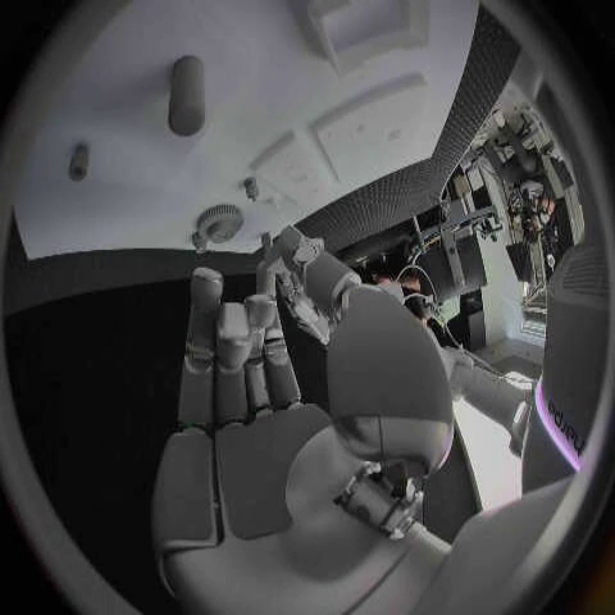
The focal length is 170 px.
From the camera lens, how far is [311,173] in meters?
0.185

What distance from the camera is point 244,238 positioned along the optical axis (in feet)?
0.944

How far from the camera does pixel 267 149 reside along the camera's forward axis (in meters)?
0.132

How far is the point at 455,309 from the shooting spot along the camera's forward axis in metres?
1.403

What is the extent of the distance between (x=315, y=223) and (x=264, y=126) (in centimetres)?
25.8

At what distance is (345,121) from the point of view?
11.7 cm

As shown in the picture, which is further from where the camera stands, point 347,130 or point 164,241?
point 164,241

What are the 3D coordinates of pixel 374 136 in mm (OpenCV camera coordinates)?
(78, -148, 142)

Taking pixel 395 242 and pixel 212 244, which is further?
pixel 395 242

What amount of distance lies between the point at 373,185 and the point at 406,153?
3.49 inches

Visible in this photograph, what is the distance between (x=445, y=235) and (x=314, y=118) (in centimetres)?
129.6

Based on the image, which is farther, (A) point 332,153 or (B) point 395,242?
(B) point 395,242

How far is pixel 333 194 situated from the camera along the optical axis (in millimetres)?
252

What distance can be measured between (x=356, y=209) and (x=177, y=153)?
34.7 cm

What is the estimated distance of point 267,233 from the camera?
0.980ft

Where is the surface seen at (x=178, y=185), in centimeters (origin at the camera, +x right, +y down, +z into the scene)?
(-11.6, -9.1, 12.1)

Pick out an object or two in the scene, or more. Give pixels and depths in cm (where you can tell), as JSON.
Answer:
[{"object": "grey cylinder", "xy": [187, 94]}, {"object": "gear", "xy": [219, 224], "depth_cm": 18.6}, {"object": "small peg", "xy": [81, 159]}]

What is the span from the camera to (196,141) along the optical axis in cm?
9.0
